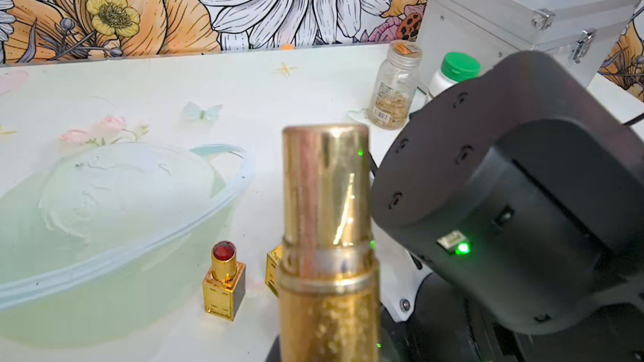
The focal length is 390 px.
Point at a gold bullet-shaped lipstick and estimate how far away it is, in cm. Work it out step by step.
Location: (325, 342)
Edges: (279, 308), (379, 305)
Apparent size = sqrt((379 - 279)^2 + (308 - 305)^2) = 100 px
Physical size: about 1.9 cm
Depth = focal length * physical size / apparent size = 390 * 1.9 / 100 = 7.4 cm
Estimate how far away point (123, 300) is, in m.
0.284
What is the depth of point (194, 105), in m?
0.465
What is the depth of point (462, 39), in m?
0.489
